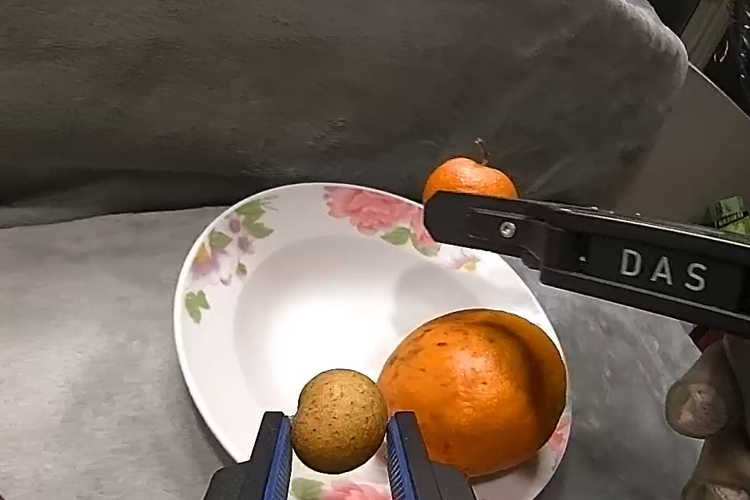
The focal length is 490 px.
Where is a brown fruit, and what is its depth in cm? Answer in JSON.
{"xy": [338, 427], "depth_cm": 11.4}
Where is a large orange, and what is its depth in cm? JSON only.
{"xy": [479, 376], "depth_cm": 14.7}
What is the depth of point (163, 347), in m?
0.19
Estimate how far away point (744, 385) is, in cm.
10.6
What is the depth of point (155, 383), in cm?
18.3
